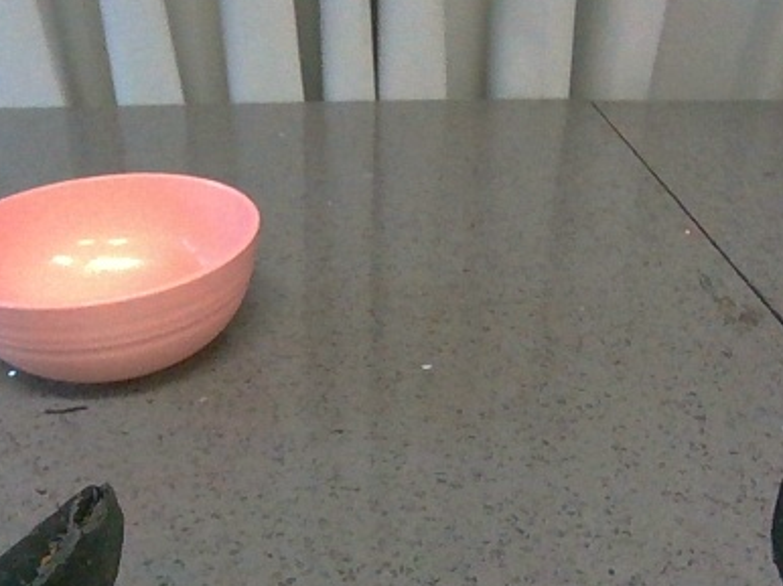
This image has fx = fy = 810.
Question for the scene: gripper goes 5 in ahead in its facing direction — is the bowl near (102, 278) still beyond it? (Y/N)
Y
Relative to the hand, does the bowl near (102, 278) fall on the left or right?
Left, judging by the image.
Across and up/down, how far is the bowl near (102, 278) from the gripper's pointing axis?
You'd move 5.4 in left and 4.5 in down.
